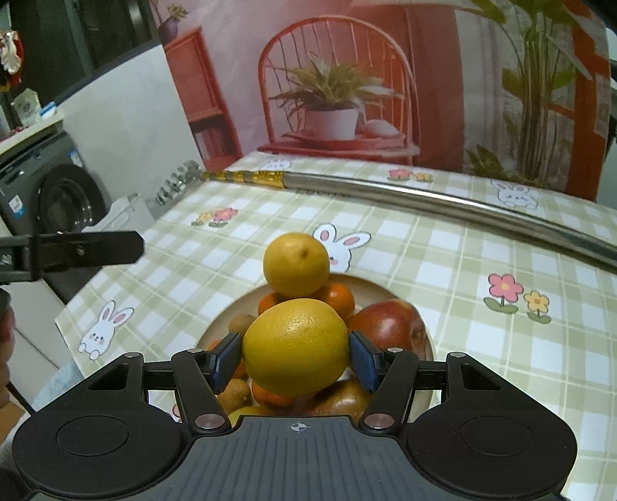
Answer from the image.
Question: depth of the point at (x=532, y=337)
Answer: Around 0.189 m

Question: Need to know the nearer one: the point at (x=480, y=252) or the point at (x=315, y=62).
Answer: The point at (x=480, y=252)

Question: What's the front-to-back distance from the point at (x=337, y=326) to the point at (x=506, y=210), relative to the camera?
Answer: Around 0.147 m

